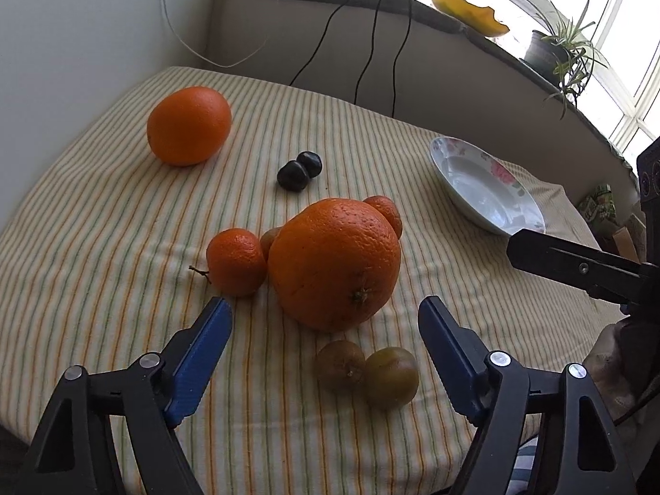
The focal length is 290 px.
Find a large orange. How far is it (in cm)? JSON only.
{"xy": [336, 257], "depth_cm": 13.2}
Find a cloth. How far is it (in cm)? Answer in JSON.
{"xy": [89, 280], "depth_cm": 13.2}
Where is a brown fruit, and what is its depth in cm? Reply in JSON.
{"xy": [392, 375], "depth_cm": 13.1}
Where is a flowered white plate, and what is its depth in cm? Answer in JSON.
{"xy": [484, 190], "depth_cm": 34.9}
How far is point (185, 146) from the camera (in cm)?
20.2
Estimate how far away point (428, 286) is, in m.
0.213
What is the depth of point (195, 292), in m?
0.154
